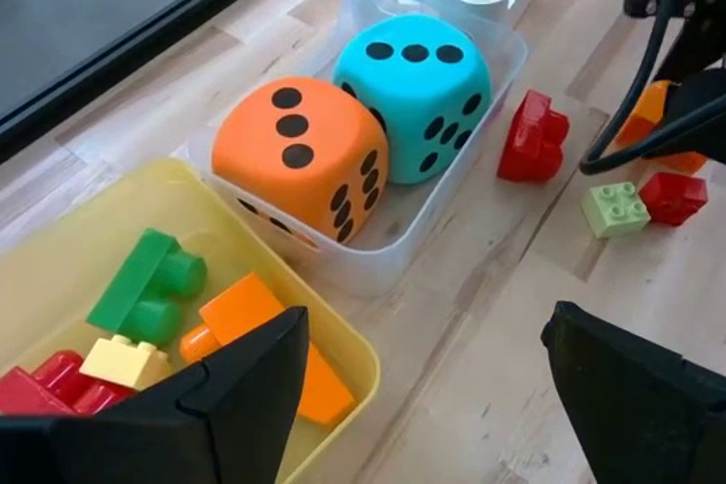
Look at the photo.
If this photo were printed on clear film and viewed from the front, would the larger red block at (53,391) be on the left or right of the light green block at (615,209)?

Left

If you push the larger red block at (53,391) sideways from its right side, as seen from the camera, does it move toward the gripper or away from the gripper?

Away from the gripper

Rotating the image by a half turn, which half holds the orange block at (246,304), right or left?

Right

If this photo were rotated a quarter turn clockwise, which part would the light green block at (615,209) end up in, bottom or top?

Bottom

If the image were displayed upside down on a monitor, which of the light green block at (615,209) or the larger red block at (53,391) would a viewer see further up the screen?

The larger red block

